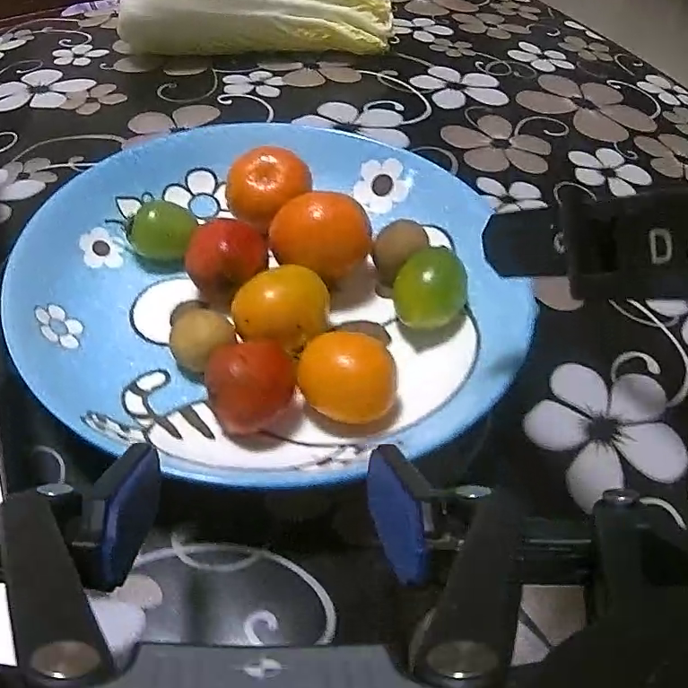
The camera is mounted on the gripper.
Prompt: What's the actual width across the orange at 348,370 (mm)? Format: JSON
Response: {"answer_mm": 33}

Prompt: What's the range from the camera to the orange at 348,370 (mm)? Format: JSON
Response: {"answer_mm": 220}

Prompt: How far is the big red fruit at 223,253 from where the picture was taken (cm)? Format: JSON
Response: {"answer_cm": 26.2}

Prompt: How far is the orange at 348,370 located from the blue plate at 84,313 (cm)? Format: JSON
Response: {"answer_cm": 11.4}

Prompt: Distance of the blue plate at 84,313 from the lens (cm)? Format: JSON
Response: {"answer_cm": 26.9}

